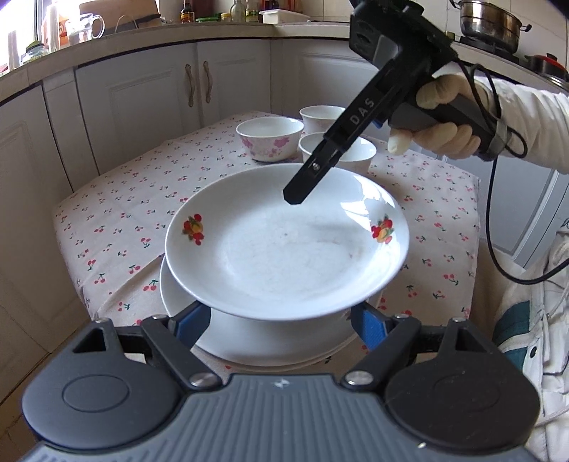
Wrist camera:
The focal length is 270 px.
1. Which one is closer to the lens, point (76,319) or point (425,36), in this image?
point (425,36)
2. which one is more distant point (309,128) or point (339,270)
point (309,128)
3. Order point (94,299) and point (217,139) by distance to the camera: which is closest?
point (94,299)
4. Measure the straight-line distance from point (217,139) to point (94,299).
15.6 inches
5. What is the direct line distance between point (76,319) and point (339,270)?
33.3 inches
6. Report the depth value at point (263,279).
6.8 inches
